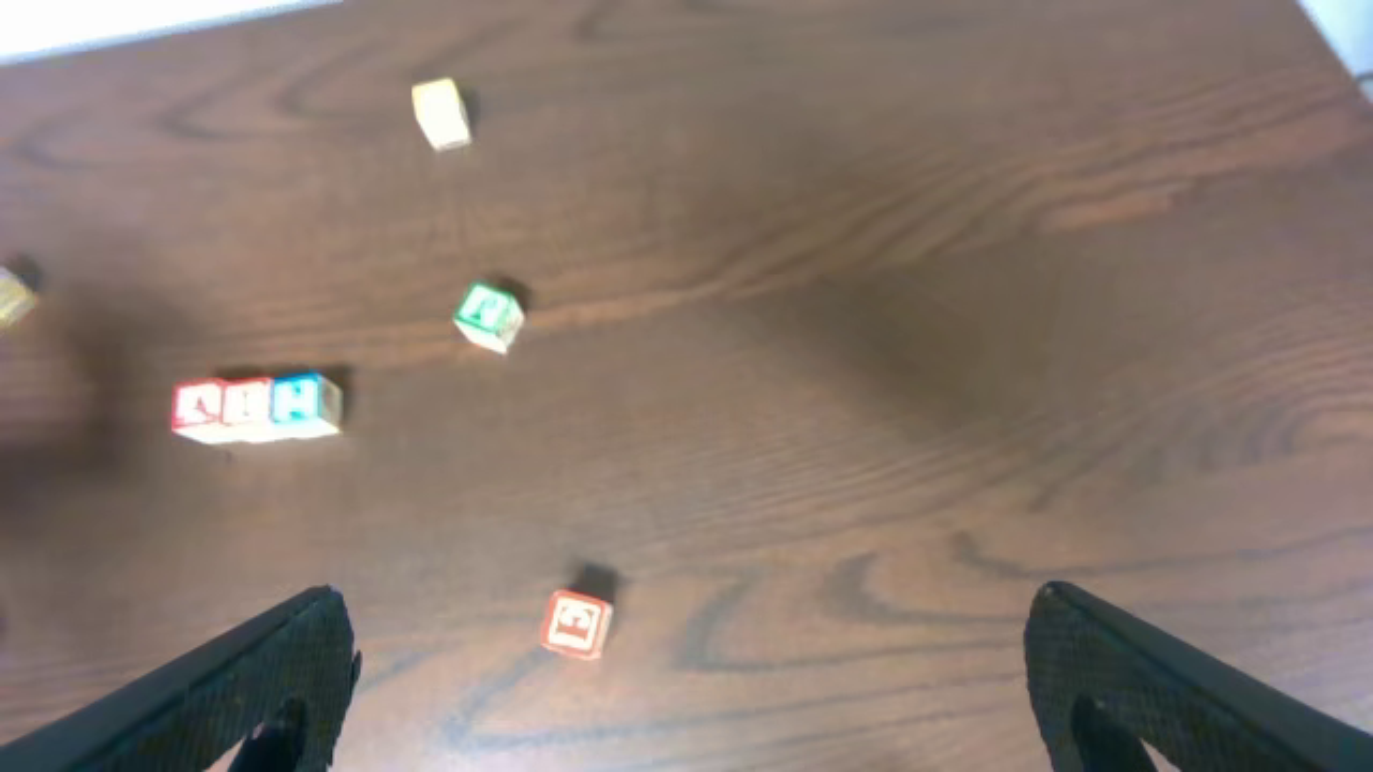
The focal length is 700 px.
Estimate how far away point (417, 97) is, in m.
0.498
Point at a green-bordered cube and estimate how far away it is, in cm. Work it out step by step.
Position in the image: (488, 318)
Endpoints: (462, 303), (518, 331)
Size in pixels = √((518 − 462)² + (331 − 303)²) = 63 px
Physical size ≈ 3.9 cm
Distance = focal length × physical size / size in pixels = 700 × 3.9 / 63 = 43.3 cm
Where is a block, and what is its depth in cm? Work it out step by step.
Position in the image: (580, 612)
Endpoints: (545, 616), (605, 633)
Size in pixels = √((605 − 545)² + (633 − 616)²) = 62 px
Physical size ≈ 3.4 cm
Distance = focal length × physical size / size in pixels = 700 × 3.4 / 62 = 38.4 cm
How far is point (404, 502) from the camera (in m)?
0.431
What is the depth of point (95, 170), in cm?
52.4
